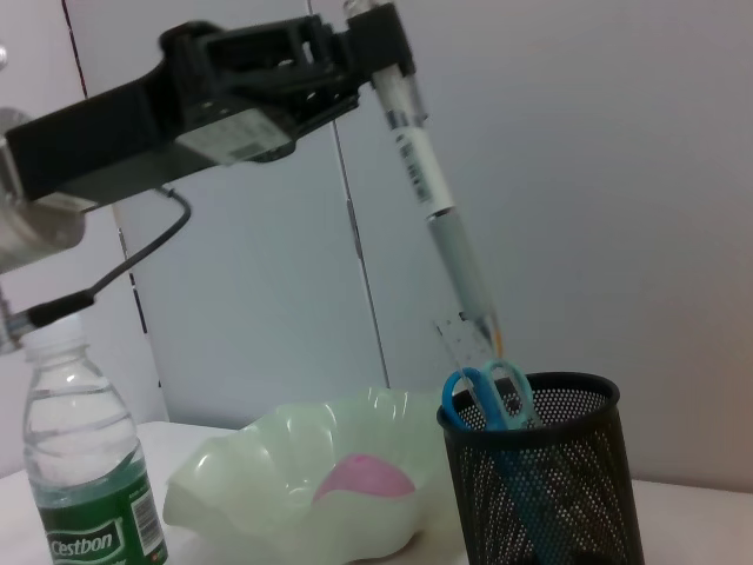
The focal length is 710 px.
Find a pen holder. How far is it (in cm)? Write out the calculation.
Pixel: (544, 472)
Endpoints: (450, 467), (628, 467)
Span in pixels = 628 - 450 = 178 px
Actual span ~ 7.7 cm
Distance from the camera = focal length * actual span / span in pixels = 710 * 7.7 / 178 = 30.7 cm
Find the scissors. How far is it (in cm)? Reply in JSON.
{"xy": [494, 394], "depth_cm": 34.3}
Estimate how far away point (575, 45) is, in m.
0.418
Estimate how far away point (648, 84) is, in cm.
39.6
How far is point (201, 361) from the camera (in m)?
0.803
